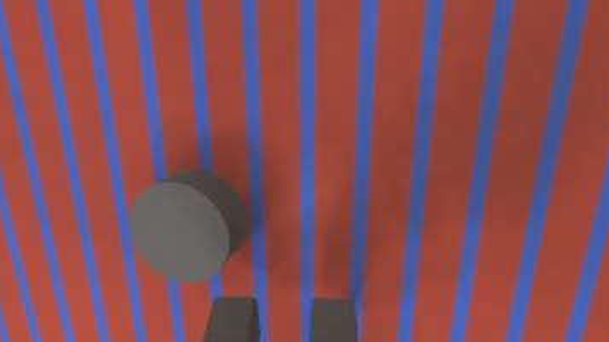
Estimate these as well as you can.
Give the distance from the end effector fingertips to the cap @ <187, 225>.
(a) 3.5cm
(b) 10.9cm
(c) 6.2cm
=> a
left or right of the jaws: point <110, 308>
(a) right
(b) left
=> b
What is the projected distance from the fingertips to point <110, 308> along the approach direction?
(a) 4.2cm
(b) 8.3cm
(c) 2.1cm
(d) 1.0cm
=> c
